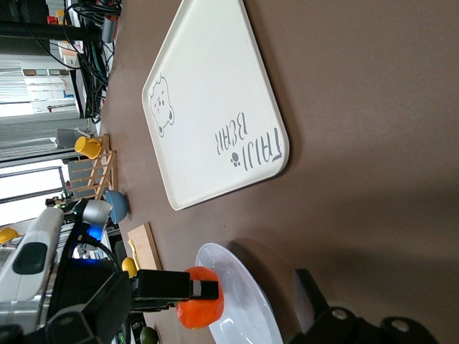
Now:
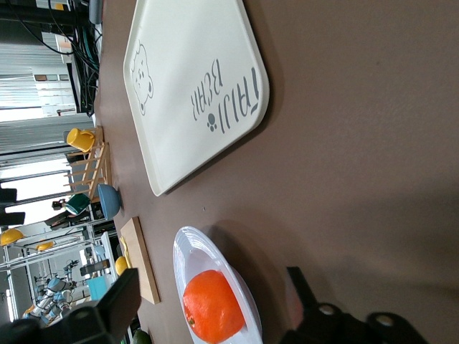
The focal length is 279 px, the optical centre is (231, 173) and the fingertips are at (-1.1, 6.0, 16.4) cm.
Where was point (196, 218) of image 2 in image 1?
[215, 233]
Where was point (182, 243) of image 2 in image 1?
[204, 257]
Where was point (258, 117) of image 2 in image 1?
[280, 167]
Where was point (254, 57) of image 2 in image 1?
[277, 120]
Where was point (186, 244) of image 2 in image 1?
[209, 259]
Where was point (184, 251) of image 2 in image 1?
[206, 265]
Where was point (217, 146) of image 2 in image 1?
[240, 179]
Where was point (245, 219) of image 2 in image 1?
[264, 240]
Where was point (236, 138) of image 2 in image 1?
[258, 178]
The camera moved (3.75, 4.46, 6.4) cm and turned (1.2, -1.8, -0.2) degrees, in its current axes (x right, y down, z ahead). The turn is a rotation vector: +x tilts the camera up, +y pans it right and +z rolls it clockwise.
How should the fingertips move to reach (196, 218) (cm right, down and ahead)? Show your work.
Match in image 1: (215, 233)
Lens distortion: small
With the camera's turn undone = (215, 233) rotated by (-1.2, 1.8, 0.2) degrees = (224, 239)
Shift in x = 224 - 196 = 28 px
Pixels from centre = 224 - 231 = -7 px
Depth = (focal length * move right - pixels from centre * move ahead) / shift = (279 * 3.75 - (-7) * 6.4) / 28 = (1046.25 - (-44.8)) / 28 = 1091.05 / 28 = 39.0 cm
Right of the camera = (x - centre x) * depth / focal length = (196 - 231) * 39.0 / 279 = -4.9 cm
Down from the camera = (y - centre y) * depth / focal length = (218 - 173) * 39.0 / 279 = 6.3 cm
From the fingertips = (right, down, depth) - fingertips = (-4.9, 6.3, 39.0) - (-1.1, 6.0, 16.4) = (-3.8, 0.3, 22.6) cm
Would closing now pinch that exact spot? no
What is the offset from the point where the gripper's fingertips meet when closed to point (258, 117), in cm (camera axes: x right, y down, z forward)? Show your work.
Match in image 1: (280, 167)
Lens distortion: small
With the camera's turn undone = (280, 167) rotated by (-1.2, 1.8, 0.2) degrees = (289, 173)
Shift in y = 173 - 117 = 56 px
Pixels from centre = 173 - 173 = 0 px
Depth = (focal length * move down - pixels from centre * move ahead) / shift = (279 * 4.46 - 0 * 6.4) / 56 = (1244.34 - 0) / 56 = 1244.34 / 56 = 22.2 cm
Right of the camera = (x - centre x) * depth / focal length = (258 - 231) * 22.2 / 279 = 2.1 cm
Down from the camera = (y - centre y) * depth / focal length = (117 - 173) * 22.2 / 279 = -4.5 cm
From the fingertips = (right, down, depth) - fingertips = (2.1, -4.5, 22.2) - (-1.1, 6.0, 16.4) = (3.2, -10.5, 5.8) cm
Would closing now pinch that exact spot? no
